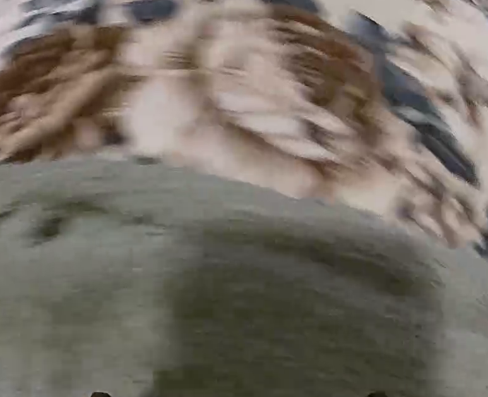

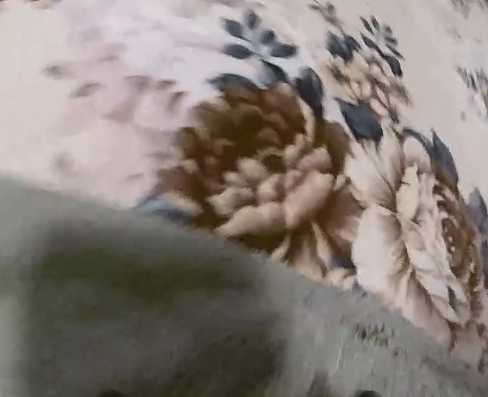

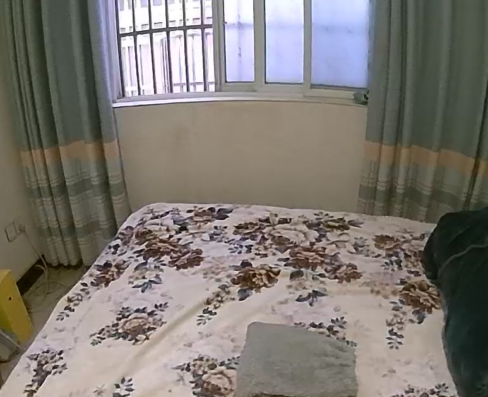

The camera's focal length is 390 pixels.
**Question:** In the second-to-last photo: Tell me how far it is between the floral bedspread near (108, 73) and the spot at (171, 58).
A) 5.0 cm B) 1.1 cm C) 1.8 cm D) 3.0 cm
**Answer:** A

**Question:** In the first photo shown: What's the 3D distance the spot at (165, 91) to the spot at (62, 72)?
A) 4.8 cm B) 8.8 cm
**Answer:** B

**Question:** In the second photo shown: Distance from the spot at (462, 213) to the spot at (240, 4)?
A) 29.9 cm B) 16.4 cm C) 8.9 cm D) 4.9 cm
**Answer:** A

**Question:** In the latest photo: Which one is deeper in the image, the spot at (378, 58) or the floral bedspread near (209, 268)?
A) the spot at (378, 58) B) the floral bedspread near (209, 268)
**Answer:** A

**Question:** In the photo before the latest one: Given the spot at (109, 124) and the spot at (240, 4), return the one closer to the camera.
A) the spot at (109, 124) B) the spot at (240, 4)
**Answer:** A

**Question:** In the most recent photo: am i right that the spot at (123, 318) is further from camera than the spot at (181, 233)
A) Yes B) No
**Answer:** B

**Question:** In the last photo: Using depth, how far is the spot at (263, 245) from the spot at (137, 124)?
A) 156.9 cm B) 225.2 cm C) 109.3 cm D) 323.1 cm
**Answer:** C

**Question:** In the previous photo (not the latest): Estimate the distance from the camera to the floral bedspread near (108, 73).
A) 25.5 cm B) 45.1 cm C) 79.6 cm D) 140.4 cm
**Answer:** A

